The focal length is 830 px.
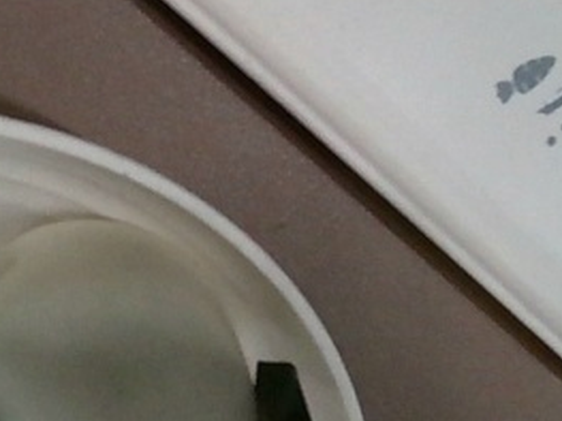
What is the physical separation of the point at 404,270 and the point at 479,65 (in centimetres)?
5.0

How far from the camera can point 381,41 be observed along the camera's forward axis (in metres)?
0.180

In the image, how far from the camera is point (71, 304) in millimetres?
144

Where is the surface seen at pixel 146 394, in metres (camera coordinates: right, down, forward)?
(-0.024, 0.032, 0.145)

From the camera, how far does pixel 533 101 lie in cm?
20.1

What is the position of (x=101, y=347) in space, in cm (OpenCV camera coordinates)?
(-3.1, 2.4, 14.4)

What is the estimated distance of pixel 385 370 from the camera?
0.673 ft

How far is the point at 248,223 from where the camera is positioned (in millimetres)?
180

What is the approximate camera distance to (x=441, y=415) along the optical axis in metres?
0.216

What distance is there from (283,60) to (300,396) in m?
0.067

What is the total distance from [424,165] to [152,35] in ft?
0.230

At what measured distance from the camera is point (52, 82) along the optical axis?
0.154 m

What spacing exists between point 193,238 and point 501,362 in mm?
100

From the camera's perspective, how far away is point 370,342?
0.201 metres

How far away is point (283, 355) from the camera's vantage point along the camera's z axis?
167 mm

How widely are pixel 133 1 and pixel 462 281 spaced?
104 millimetres

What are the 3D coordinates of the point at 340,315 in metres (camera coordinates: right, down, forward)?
(0.013, 0.023, 0.196)
